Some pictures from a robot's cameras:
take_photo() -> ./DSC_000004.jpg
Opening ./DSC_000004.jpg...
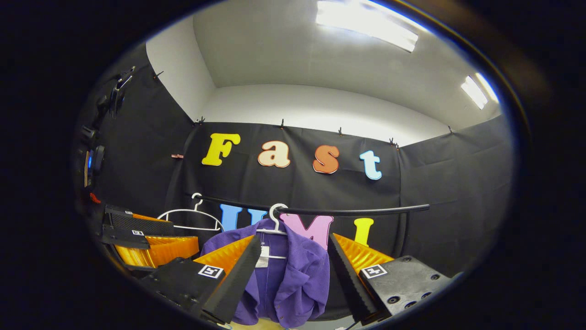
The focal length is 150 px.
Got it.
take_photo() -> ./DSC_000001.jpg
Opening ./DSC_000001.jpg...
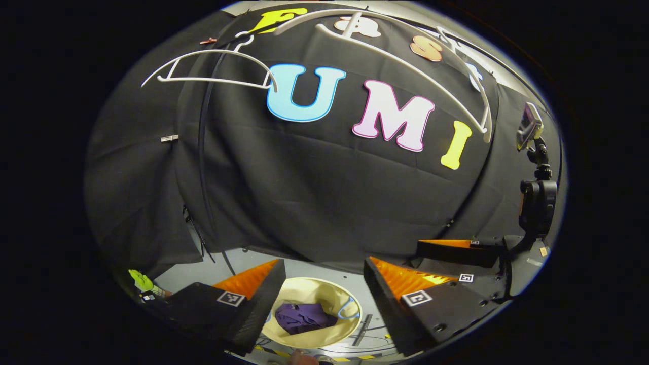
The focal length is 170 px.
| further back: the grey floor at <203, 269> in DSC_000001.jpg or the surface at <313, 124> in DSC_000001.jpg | the grey floor at <203, 269> in DSC_000001.jpg |
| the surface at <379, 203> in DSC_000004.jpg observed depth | 37 inches |
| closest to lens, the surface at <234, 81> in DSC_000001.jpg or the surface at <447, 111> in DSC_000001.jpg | the surface at <234, 81> in DSC_000001.jpg |
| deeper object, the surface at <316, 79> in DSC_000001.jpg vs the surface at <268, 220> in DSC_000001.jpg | the surface at <268, 220> in DSC_000001.jpg |
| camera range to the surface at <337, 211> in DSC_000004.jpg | 14 inches |
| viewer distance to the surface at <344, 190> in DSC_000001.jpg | 28 inches |
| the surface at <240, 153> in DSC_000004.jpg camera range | 40 inches |
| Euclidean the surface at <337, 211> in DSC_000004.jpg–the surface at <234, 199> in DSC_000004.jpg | 29 inches |
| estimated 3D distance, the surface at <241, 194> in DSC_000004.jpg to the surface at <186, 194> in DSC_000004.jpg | 17 inches |
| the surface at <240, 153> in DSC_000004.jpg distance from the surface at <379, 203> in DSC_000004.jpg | 44 inches |
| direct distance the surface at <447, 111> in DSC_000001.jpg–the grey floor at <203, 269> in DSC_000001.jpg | 76 inches |
